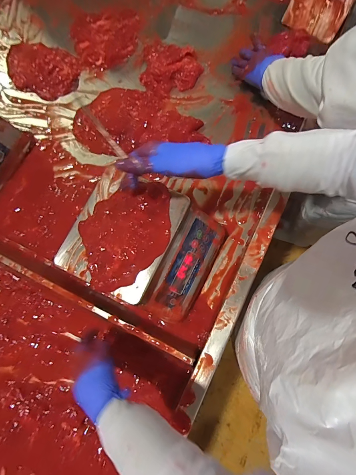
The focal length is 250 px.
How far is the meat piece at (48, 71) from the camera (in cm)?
70.7
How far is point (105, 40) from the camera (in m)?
0.711
